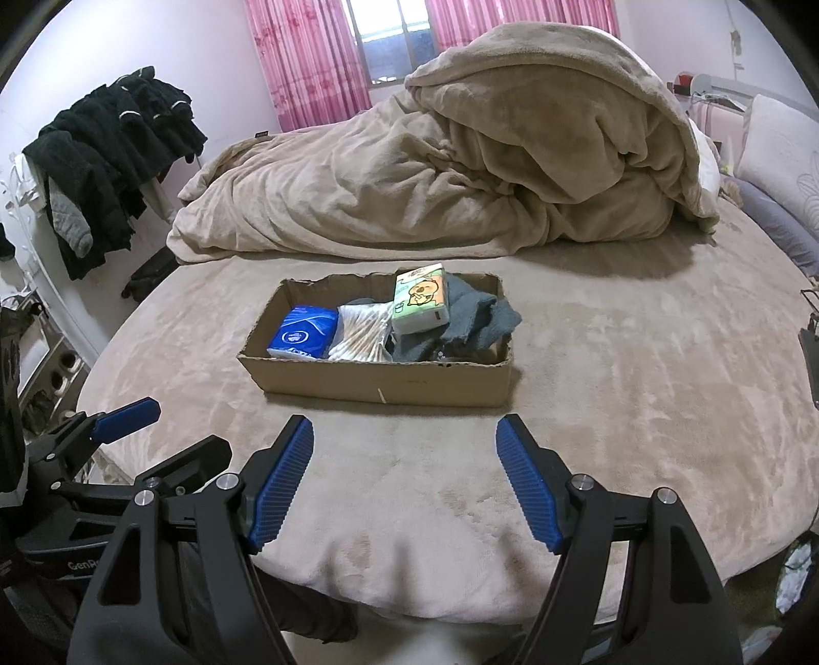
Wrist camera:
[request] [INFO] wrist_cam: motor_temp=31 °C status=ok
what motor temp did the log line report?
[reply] The log reported a motor temperature of 31 °C.
[request] Camera-to-blue tissue pack at 304,333 range, in cm?
[reply] 29.9 centimeters.
[request] Tell me which of the bunched beige duvet at 460,169 and the green-and-white tissue pack at 421,298 sits nearer to the lens.
[reply] The green-and-white tissue pack.
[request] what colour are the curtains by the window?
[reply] pink with a darker pattern
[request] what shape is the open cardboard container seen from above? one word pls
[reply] rectangular
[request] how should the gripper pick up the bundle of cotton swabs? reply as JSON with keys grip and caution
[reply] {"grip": "close gently around the middle of the bundle", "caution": "avoid squeezing hard, the thin sticks can bend or spill"}
[request] Is the green-and-white tissue pack at 421,298 more than 10 centimeters in width? (yes/no)
[reply] No.
